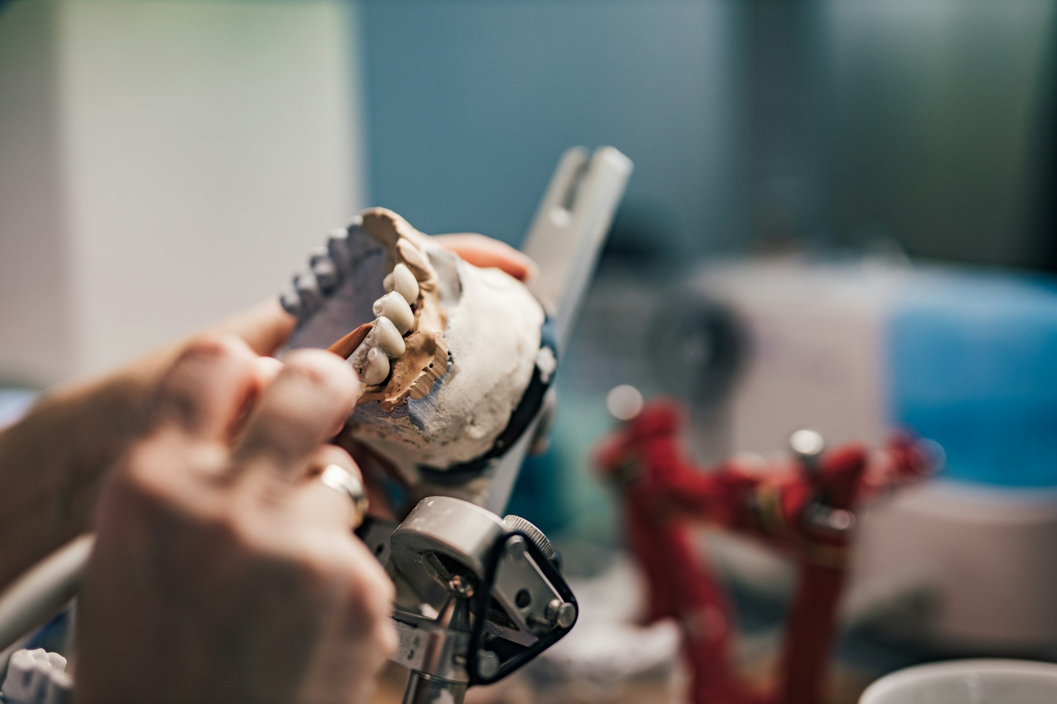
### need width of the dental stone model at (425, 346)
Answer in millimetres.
68 mm

